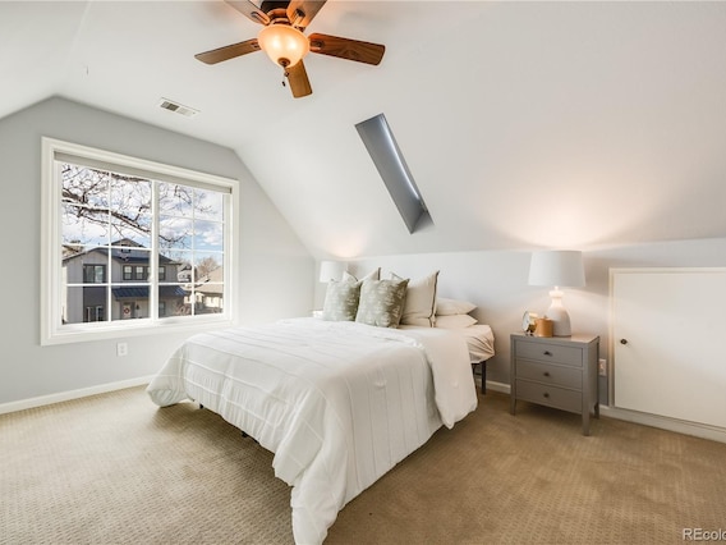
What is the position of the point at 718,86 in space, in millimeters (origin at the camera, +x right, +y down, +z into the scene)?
(1839, -961, 1779)

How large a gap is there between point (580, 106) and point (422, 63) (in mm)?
1053

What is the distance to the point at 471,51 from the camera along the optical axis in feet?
7.03

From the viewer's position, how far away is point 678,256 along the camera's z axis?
247cm

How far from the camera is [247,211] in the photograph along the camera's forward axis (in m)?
4.10

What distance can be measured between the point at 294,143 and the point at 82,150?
1.85 meters

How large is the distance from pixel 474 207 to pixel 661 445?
213 centimetres

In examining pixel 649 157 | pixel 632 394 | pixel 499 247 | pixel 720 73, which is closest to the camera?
pixel 720 73

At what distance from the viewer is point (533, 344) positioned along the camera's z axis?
2.58 m

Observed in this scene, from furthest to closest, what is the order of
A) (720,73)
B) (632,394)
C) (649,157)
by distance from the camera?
(632,394)
(649,157)
(720,73)

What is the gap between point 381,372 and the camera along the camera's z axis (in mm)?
1818

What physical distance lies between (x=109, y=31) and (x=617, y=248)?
382 cm

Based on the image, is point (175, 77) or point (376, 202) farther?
point (376, 202)

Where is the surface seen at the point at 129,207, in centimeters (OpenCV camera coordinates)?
(-232, -64, 329)

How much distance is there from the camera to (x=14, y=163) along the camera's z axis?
258 cm

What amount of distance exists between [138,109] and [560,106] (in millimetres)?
3413

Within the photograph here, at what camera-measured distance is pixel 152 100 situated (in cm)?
284

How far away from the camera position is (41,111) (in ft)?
8.85

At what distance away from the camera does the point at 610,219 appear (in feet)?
8.51

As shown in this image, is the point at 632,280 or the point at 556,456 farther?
the point at 632,280

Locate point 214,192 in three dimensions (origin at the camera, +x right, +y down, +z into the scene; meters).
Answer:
(-1.75, -0.93, 3.91)

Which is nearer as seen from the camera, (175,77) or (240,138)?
(175,77)
